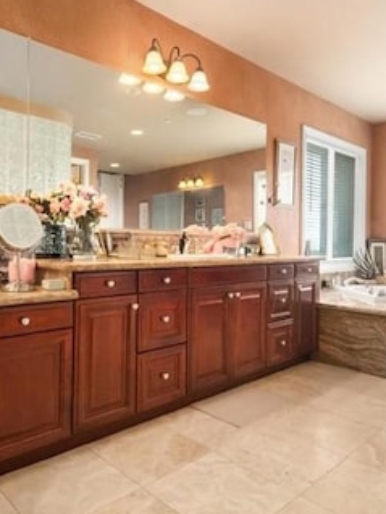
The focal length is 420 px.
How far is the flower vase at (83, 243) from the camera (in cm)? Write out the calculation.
Edges: (78, 226), (78, 259)
Real span ~ 19.1 cm
Span in the image = 259 - 226 = 33 px
Distance = focal length * real span / span in the image = 420 * 19.1 / 33 = 243.1 cm
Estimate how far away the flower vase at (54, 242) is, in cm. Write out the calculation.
Edges: (52, 222), (52, 258)
Real span ~ 19.0 cm
Span in the image = 258 - 222 = 36 px
Distance = focal length * real span / span in the image = 420 * 19.0 / 36 = 221.7 cm
